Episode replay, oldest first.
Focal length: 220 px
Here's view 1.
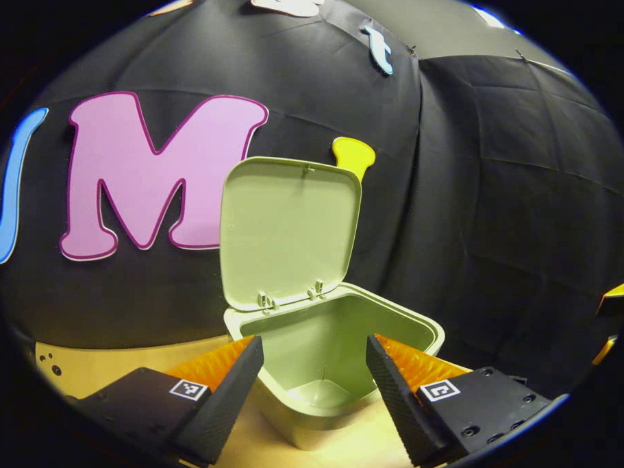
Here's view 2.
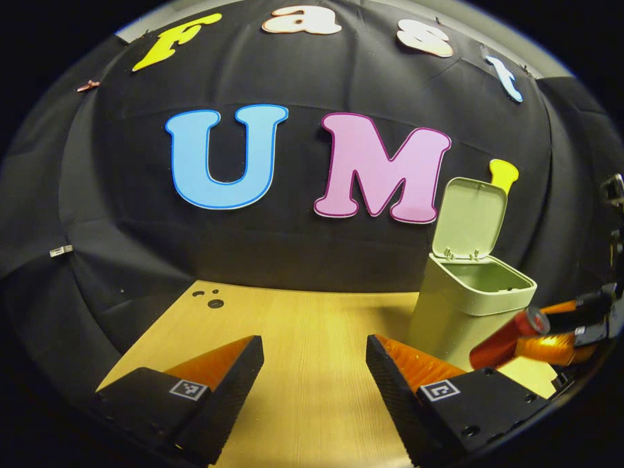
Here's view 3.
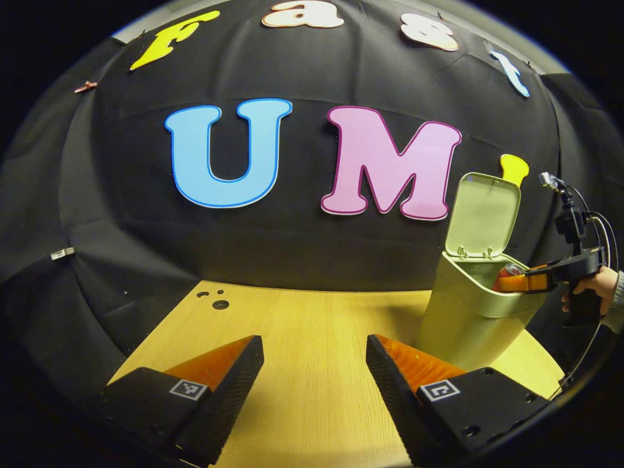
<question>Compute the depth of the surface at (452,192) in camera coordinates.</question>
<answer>518 mm.</answer>
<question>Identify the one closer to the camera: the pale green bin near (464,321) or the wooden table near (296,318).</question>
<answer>The pale green bin.</answer>
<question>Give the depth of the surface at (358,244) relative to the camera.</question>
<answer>588 mm.</answer>
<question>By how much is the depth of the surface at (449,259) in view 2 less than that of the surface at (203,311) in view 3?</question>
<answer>111 mm.</answer>
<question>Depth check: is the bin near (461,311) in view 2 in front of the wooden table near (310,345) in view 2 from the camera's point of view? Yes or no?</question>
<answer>Yes.</answer>
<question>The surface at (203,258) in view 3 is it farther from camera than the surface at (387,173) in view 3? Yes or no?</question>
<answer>Yes.</answer>
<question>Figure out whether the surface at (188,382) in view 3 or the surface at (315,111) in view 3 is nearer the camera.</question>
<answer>The surface at (188,382) in view 3.</answer>
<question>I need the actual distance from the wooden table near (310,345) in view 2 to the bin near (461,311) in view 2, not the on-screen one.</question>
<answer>354 mm.</answer>
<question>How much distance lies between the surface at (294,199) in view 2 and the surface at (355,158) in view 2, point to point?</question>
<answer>194 mm.</answer>
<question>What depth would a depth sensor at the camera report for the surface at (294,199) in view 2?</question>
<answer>551 mm.</answer>
